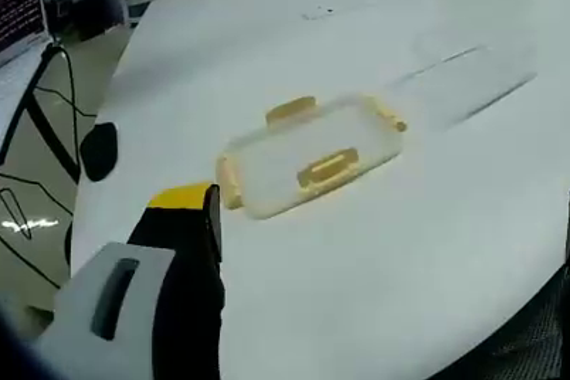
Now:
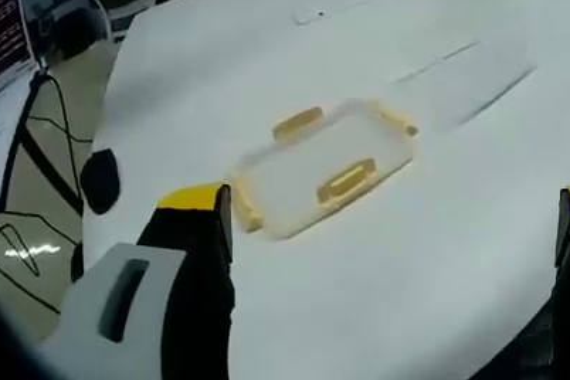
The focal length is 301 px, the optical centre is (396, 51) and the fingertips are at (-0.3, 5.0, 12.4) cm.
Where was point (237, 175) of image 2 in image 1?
[226, 155]
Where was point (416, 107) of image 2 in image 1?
[408, 104]
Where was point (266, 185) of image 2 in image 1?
[252, 167]
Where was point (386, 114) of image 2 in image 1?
[379, 110]
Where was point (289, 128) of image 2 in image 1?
[282, 114]
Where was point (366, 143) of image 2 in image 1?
[355, 135]
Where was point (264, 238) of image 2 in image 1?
[245, 216]
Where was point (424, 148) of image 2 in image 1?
[412, 144]
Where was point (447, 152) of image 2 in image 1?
[438, 149]
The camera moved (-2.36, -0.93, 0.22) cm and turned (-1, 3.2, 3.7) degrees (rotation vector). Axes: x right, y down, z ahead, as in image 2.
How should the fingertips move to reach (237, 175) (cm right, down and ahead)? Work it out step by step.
Match in image 1: (226, 155)
Lens distortion: too large to triangulate
Estimated depth: about 26.5 cm
Right of the camera: about -16.7 cm
Down from the camera: about 13.0 cm
From the fingertips = (right, down, depth) - fingertips = (-16.7, 13.0, 26.5) - (-0.3, 5.0, 12.4) = (-16.4, 8.0, 14.1) cm
Between the fingers? no
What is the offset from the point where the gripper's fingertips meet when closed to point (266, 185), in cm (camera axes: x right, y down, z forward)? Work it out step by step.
Match in image 1: (252, 167)
Lens distortion: significant, but it mostly cancels in the depth
With the camera's turn undone = (252, 167) rotated by (1, -3.2, -3.7) degrees = (240, 174)
Parallax in x = 240 - 266 = -26 px
Pixels from centre = 240 - 396 = -156 px
Depth = (focal length * move right - pixels from centre * move ahead) / parallax = (301 * (-2.36) - (-156) * 0.22) / (-26) = (-710.36 - (-34.32)) / (-26) = -676.04 / (-26) = 26.0 cm
Right of the camera: about -13.0 cm
Down from the camera: about 13.4 cm
From the fingertips = (right, down, depth) - fingertips = (-13.0, 13.4, 26.0) - (-0.3, 5.0, 12.4) = (-12.7, 8.4, 13.6) cm
Between the fingers? no
